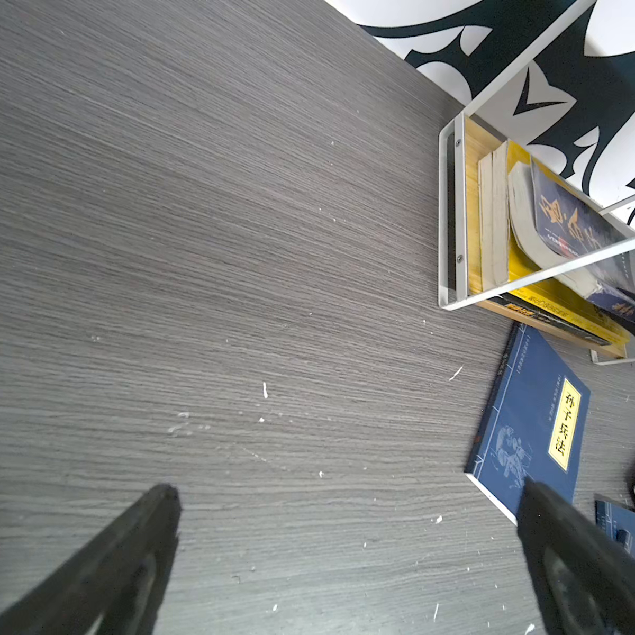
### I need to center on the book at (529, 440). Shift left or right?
right

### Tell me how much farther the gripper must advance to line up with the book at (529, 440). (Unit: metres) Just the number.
0.199

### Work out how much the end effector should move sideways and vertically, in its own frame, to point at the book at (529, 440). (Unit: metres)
0.187 right and 0.185 down

